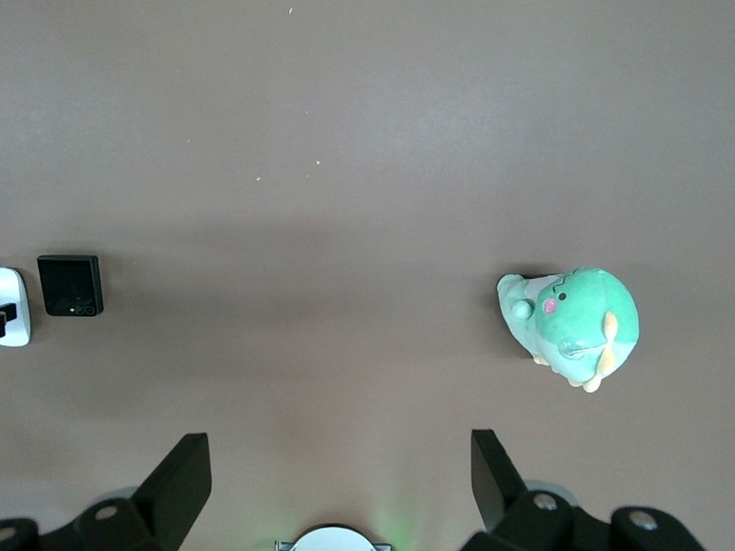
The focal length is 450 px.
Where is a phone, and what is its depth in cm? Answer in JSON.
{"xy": [70, 285], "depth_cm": 58.7}
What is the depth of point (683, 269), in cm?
61.2
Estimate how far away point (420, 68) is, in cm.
54.7
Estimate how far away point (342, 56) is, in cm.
54.3
